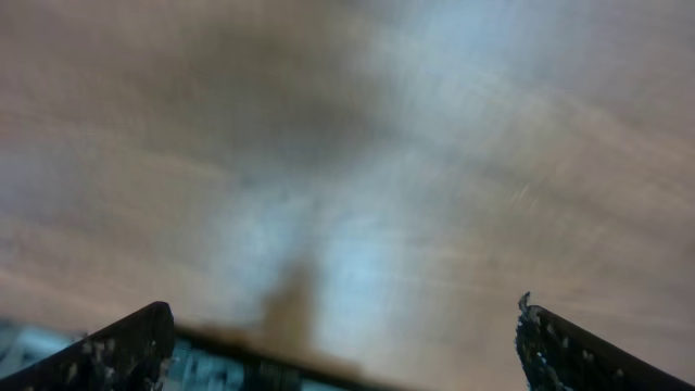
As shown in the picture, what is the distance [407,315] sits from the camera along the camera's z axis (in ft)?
1.259

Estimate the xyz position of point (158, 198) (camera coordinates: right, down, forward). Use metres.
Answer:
(-0.181, 0.002, 0.334)

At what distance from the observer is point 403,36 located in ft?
0.892

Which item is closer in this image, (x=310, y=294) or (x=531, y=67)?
(x=531, y=67)

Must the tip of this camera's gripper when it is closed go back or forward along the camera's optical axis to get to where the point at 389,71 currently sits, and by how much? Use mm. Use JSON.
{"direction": "forward", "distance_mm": 187}

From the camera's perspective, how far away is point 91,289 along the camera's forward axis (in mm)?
381

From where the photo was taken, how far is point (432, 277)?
363 millimetres

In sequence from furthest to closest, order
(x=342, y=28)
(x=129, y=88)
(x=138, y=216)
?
(x=138, y=216)
(x=129, y=88)
(x=342, y=28)

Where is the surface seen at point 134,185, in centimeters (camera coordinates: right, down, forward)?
(-20.1, -1.0, 32.9)

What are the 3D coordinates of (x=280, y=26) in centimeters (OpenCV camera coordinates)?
(-5.3, -13.1, 27.1)

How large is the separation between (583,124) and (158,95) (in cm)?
36.0

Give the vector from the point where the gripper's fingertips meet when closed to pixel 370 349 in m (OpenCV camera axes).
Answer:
(0.026, 0.143, 0.310)

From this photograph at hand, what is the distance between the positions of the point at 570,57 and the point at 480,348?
12.24 inches

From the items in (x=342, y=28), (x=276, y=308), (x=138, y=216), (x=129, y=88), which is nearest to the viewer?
(x=342, y=28)

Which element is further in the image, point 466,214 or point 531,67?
point 466,214

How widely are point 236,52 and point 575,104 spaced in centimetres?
27.9

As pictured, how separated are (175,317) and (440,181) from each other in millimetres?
325

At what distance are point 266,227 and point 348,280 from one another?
0.101 meters

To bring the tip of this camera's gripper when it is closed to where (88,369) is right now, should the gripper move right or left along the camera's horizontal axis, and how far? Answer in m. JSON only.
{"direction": "left", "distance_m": 0.048}

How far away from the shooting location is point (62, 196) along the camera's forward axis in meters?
0.335

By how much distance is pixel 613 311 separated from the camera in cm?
37.4

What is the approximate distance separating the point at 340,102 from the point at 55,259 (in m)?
0.340

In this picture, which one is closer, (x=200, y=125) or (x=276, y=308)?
(x=200, y=125)

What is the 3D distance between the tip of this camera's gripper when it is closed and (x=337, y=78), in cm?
23.0

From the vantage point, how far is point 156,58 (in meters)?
0.283

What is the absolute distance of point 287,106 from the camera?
11.66 inches

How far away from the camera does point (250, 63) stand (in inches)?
11.14
